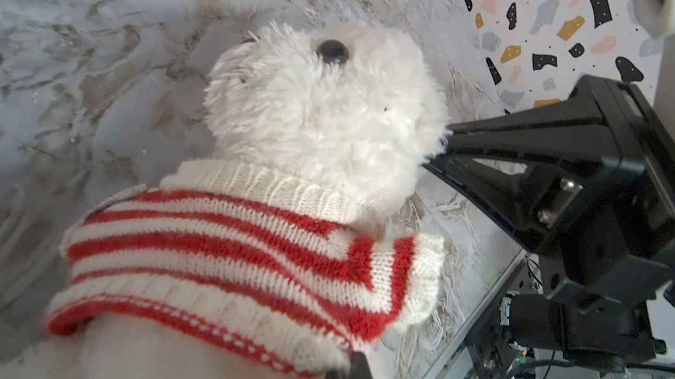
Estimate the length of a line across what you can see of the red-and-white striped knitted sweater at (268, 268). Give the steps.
True size ≈ 13.8 cm
Edge pixels: (65, 235), (436, 296)
Size in the image = √((436 − 65)² + (296 − 235)²) = 376 px
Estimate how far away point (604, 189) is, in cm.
13.9
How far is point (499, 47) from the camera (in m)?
0.66
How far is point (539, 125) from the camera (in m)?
0.16
